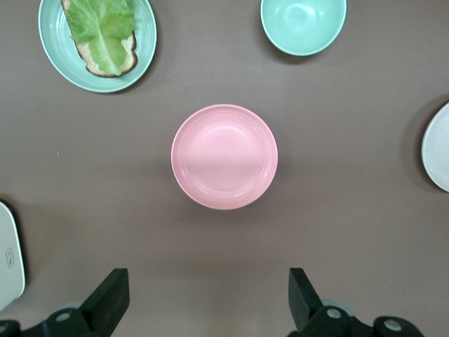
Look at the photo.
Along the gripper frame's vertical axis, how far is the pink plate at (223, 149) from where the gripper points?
Up 73 mm.
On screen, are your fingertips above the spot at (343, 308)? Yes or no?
Yes.
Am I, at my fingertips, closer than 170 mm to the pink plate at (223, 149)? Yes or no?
No.
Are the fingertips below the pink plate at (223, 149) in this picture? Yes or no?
Yes.
